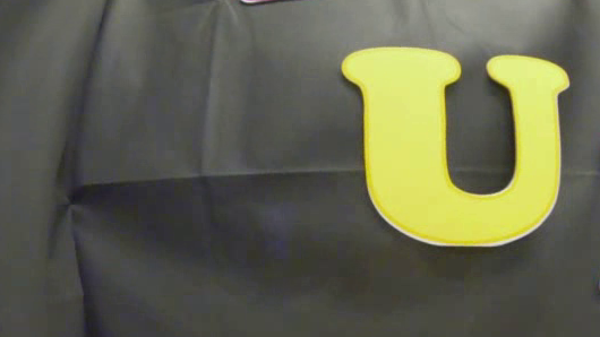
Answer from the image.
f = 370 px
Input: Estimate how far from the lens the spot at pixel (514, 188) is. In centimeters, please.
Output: 46.3
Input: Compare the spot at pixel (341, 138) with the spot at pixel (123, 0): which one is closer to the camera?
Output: spot at pixel (341, 138)
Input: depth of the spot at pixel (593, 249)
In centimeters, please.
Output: 41.4
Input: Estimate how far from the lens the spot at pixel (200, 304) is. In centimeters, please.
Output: 54.4
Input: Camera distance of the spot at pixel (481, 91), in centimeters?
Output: 51.3
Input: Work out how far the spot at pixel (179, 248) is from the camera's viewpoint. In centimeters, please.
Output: 58.1
